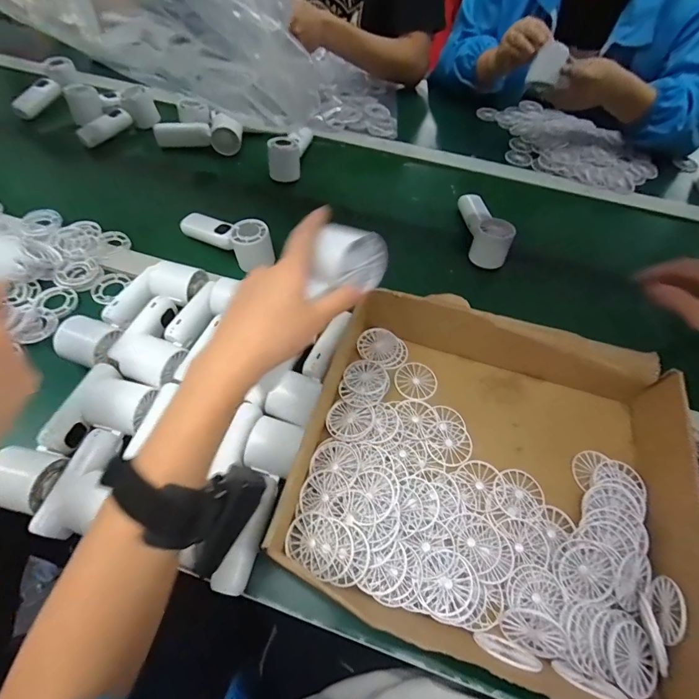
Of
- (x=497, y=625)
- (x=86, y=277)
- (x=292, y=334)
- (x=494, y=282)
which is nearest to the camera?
(x=292, y=334)

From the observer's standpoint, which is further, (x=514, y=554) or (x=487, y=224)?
(x=487, y=224)

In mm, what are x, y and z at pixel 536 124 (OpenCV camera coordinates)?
(401, -482, 834)

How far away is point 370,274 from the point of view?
0.347 m

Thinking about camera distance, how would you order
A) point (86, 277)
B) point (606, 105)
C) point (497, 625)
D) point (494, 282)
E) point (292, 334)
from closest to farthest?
point (292, 334) → point (497, 625) → point (86, 277) → point (494, 282) → point (606, 105)

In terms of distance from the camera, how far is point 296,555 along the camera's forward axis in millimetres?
359

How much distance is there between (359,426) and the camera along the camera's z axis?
1.386 feet

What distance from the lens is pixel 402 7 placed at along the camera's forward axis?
812 millimetres

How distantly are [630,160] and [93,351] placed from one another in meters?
0.979

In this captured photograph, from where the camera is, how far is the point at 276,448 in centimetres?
39.0

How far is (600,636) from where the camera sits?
323 mm

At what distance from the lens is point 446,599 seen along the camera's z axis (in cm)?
32.9

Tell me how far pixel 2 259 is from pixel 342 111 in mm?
685

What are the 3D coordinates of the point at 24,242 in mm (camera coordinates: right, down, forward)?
(-458, -151, 549)

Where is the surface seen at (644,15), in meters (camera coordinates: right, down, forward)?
(0.550, -0.622, 0.726)

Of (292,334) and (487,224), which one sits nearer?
(292,334)

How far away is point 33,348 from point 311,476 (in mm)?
389

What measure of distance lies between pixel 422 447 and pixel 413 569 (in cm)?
12.2

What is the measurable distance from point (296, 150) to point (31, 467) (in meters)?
0.595

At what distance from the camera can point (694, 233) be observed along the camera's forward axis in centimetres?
69.2

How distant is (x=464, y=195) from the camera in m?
0.674

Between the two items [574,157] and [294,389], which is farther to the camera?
[574,157]

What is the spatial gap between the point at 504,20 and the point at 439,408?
0.884 m
